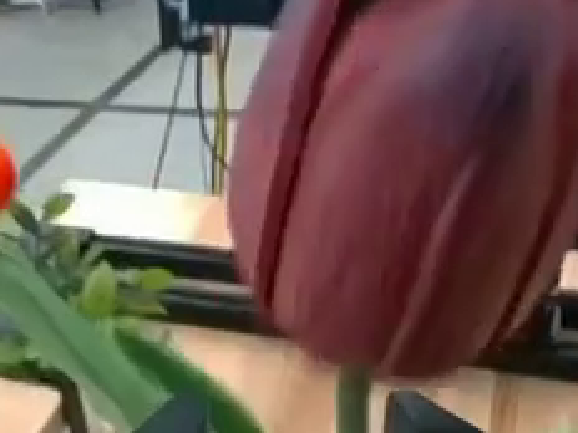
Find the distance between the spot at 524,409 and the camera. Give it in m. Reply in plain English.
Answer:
The distance between the lens and the spot at 524,409 is 0.48m.
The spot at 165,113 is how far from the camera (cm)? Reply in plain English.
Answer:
The distance from the camera to the spot at 165,113 is 292cm.
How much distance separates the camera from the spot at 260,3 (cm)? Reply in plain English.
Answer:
The estimated depth of the spot at 260,3 from the camera is 79cm.
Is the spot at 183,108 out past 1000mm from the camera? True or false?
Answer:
True.
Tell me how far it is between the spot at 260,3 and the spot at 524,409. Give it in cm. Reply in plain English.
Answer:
The distance from the spot at 260,3 to the spot at 524,409 is 48cm.
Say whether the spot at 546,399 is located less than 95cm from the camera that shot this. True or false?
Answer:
True.
